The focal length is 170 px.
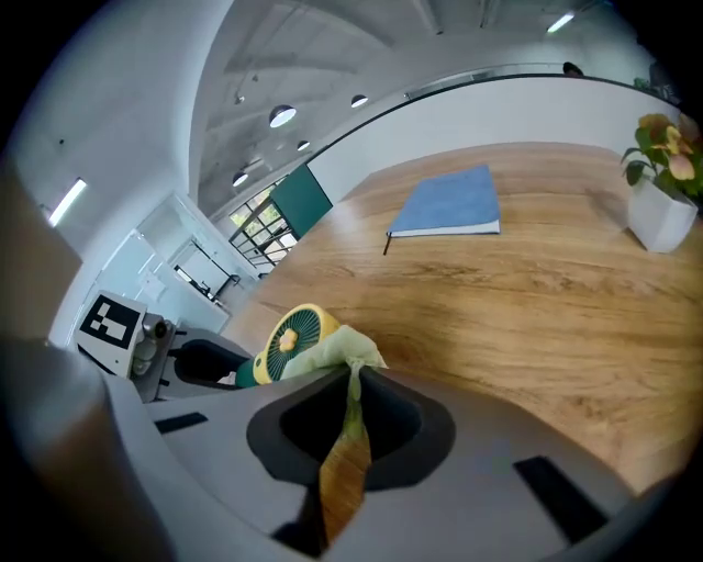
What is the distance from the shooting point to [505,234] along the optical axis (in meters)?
0.143

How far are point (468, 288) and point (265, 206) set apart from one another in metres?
1.888

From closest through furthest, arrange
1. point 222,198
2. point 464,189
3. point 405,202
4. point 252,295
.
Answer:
point 464,189
point 405,202
point 252,295
point 222,198

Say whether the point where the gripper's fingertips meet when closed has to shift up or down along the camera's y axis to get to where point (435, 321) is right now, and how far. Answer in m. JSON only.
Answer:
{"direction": "up", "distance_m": 0.023}

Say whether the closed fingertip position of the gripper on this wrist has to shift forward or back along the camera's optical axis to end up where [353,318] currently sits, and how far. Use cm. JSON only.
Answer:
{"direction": "forward", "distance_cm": 6.4}

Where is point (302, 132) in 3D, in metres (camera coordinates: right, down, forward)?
(-1.671, -4.848, 4.081)

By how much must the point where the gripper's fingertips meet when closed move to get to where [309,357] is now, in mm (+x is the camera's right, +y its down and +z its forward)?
(-26, -1, 4)

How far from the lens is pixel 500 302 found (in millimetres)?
107

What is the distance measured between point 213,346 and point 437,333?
0.243 m

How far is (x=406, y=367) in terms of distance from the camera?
114mm

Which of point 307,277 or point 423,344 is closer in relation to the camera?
point 423,344

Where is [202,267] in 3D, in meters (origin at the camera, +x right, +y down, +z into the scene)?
(-4.258, -0.471, 3.682)

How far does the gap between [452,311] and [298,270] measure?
276 mm

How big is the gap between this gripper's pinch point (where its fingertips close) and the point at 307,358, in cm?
2.8

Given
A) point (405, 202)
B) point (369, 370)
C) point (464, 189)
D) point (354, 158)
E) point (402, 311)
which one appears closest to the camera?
point (369, 370)

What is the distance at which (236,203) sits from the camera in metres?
3.978

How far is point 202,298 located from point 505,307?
3.687 meters

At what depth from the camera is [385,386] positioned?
0.257 feet

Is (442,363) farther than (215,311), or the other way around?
(215,311)

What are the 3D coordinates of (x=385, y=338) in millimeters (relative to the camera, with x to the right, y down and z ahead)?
(26, 47, 139)

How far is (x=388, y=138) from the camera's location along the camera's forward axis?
0.550m

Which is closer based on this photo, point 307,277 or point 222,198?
point 307,277

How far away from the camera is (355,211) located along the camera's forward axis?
0.404 m

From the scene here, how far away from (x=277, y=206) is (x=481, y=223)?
1.590m

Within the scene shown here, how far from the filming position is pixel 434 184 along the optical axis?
278 millimetres

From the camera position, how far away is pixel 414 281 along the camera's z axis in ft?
0.542

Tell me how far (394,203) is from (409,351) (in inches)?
11.99
